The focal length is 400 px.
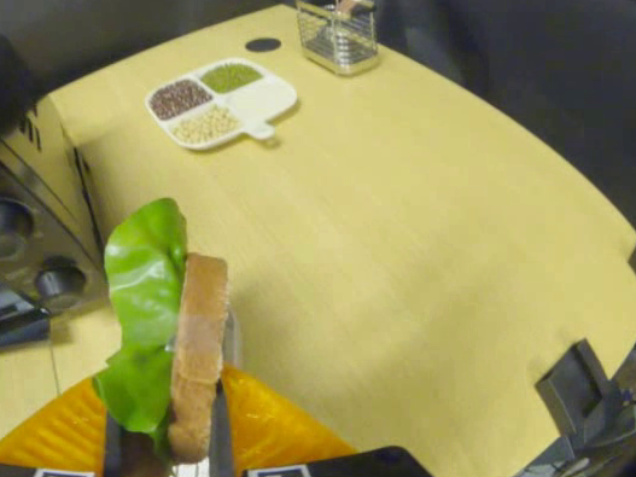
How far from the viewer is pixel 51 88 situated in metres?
0.506

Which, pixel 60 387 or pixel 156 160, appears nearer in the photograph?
pixel 60 387

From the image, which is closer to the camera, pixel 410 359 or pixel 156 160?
pixel 410 359

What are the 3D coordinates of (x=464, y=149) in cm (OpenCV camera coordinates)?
(16.7, -10.3, 40.5)

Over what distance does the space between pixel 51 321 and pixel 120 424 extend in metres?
0.236

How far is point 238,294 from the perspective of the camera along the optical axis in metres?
0.297

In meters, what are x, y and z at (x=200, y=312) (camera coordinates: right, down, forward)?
(-0.036, 0.027, 0.120)

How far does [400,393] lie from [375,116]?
32.8 centimetres

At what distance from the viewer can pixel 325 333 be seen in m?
0.281

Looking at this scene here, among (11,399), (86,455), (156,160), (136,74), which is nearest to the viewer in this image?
(86,455)

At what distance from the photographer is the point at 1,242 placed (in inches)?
6.33

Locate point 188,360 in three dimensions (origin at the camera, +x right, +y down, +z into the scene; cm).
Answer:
(-3.6, 4.3, 10.9)

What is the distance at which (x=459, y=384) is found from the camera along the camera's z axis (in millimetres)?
257

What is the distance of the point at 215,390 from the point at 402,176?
31.2 centimetres

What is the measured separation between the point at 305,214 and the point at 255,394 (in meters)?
0.243

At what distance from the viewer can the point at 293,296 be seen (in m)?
0.298

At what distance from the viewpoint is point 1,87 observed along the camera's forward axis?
17.9 centimetres

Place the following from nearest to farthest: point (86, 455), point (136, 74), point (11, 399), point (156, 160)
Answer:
point (86, 455) < point (11, 399) < point (156, 160) < point (136, 74)

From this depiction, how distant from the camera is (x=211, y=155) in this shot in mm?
384

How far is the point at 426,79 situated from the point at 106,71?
48.6 cm

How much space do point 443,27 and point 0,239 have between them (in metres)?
0.901

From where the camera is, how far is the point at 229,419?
10.0cm

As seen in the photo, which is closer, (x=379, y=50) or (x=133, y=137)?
(x=133, y=137)
